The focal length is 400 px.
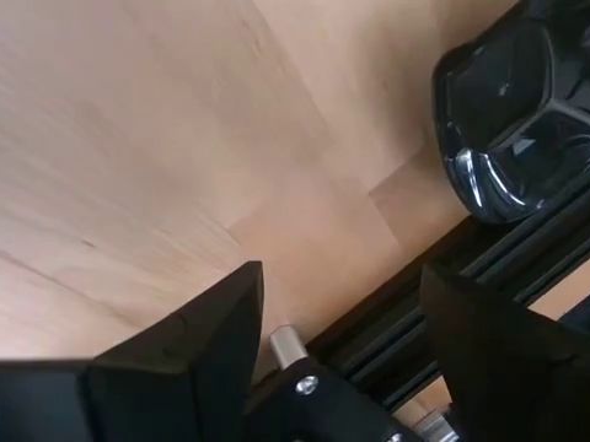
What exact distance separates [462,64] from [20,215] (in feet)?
0.408

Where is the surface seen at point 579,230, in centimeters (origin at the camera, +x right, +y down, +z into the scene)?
(13.1, 0.4, 17.8)

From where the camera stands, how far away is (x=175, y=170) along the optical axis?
10.9cm

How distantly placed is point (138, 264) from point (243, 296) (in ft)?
0.168

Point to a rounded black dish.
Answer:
(543, 103)

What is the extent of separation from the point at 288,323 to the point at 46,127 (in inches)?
4.04

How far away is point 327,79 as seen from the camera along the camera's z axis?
0.112 m

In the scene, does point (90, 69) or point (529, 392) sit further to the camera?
point (90, 69)

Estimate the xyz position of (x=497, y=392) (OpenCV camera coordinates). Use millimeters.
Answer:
(38, 32, 72)

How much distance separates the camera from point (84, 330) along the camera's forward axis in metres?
0.123

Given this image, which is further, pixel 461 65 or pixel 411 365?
pixel 411 365

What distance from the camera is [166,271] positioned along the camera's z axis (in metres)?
0.123

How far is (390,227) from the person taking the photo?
0.149 meters

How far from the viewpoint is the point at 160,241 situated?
0.118 metres

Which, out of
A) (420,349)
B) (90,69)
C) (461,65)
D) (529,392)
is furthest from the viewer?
(420,349)

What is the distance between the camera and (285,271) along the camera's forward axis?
0.463 feet

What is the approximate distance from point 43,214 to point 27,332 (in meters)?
0.039

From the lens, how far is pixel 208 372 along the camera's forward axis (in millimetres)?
64
